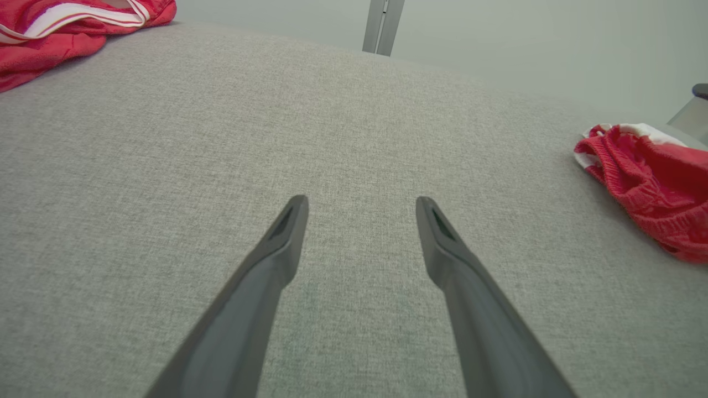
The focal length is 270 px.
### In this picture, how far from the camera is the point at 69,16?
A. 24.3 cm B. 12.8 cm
A. 24.3 cm

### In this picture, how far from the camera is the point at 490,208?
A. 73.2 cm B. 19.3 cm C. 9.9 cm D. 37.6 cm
B. 19.3 cm

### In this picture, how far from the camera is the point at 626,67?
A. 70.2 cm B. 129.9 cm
A. 70.2 cm

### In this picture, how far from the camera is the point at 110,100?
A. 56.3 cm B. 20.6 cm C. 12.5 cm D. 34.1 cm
B. 20.6 cm

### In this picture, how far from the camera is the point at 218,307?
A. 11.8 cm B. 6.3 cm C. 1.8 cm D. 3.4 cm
B. 6.3 cm

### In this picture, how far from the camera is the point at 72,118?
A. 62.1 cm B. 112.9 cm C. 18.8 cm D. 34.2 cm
C. 18.8 cm

